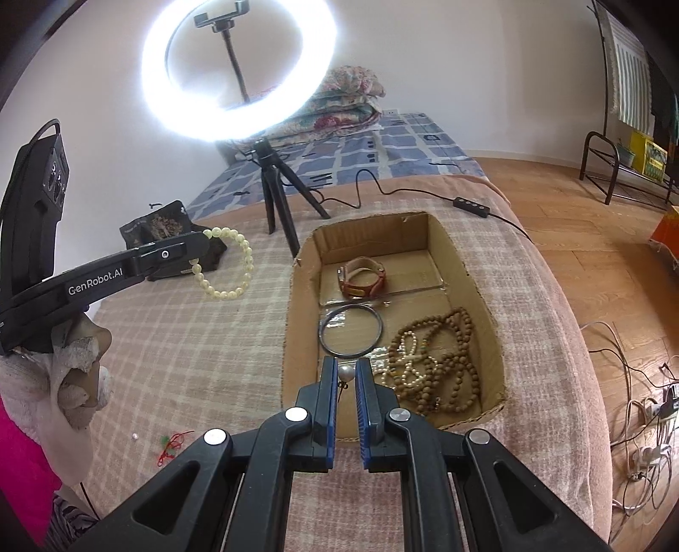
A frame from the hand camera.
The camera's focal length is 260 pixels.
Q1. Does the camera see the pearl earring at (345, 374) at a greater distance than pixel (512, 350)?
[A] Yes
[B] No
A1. [B] No

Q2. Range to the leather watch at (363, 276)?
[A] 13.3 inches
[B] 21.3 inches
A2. [A] 13.3 inches

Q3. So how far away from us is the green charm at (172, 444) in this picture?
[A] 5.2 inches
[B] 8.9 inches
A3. [B] 8.9 inches

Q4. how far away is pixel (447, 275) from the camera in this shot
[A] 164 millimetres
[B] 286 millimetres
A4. [B] 286 millimetres

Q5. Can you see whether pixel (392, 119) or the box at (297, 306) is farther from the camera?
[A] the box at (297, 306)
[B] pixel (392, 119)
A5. [B] pixel (392, 119)

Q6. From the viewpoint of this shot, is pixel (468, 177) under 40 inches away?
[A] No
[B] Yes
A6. [B] Yes

